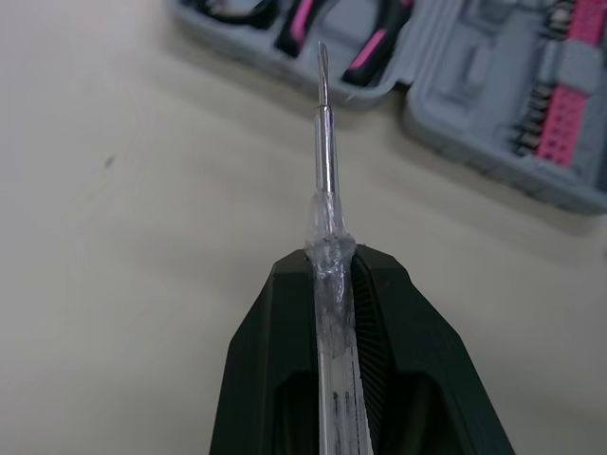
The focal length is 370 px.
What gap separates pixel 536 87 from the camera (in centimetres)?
19.3

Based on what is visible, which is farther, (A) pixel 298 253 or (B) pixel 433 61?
(B) pixel 433 61

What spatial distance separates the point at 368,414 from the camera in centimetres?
7.6

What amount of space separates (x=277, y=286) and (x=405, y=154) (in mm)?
138

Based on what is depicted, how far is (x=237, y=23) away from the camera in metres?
0.180

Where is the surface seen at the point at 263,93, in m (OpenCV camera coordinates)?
(-0.022, -0.071, 0.194)

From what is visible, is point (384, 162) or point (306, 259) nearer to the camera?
point (306, 259)

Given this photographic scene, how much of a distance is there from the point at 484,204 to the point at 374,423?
148mm

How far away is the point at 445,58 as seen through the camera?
0.192 metres

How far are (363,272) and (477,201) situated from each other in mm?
135

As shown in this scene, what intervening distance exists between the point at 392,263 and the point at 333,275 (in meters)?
0.015

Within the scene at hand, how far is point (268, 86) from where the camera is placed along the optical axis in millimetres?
195

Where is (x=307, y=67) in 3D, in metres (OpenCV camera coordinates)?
(0.001, -0.078, 0.179)

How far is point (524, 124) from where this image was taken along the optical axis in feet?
0.615

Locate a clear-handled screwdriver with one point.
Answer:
[326, 180]

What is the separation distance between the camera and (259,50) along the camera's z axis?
7.01 inches

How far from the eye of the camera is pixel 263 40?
0.592 ft

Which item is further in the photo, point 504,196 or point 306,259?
point 504,196
